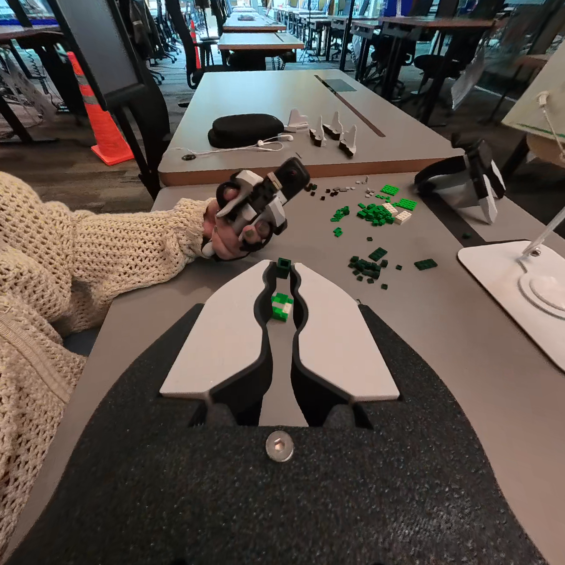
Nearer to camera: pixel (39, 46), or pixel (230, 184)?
pixel (230, 184)
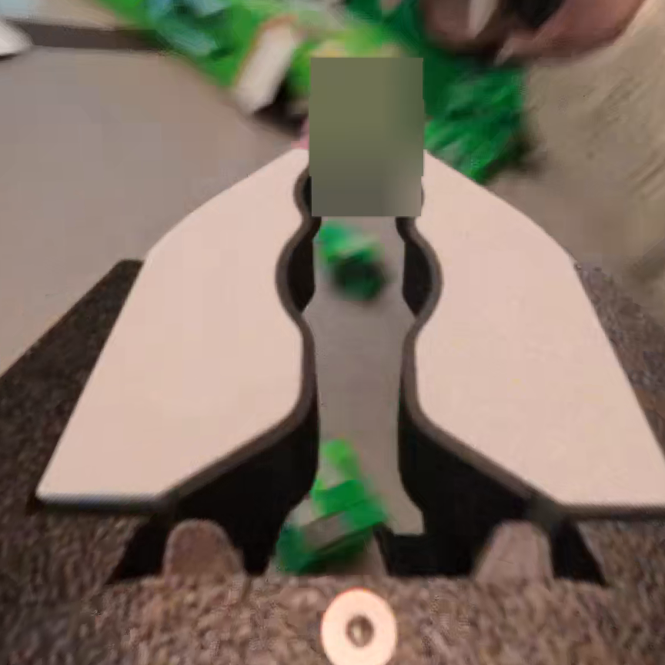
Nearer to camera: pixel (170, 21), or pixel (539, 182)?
pixel (170, 21)
